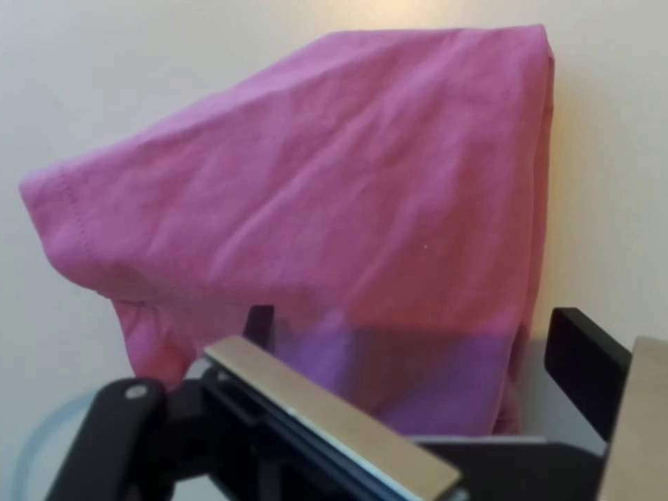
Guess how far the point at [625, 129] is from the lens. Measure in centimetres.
20.4 cm.
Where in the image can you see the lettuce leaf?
I can't see the lettuce leaf here.
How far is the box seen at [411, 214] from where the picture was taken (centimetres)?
I don't see any box in this image.
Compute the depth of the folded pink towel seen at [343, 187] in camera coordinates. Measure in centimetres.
17.4 cm.
